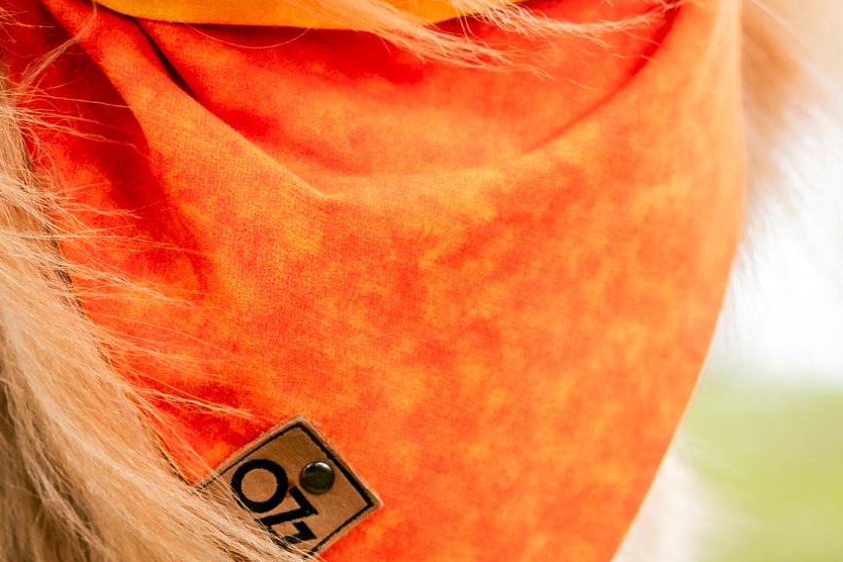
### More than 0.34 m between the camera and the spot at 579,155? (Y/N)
Y.

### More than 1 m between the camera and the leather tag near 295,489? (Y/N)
N.

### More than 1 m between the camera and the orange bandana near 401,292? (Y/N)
N.

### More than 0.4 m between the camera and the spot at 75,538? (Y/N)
Y.

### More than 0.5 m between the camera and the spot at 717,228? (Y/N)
Y.

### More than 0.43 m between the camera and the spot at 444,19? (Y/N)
Y.

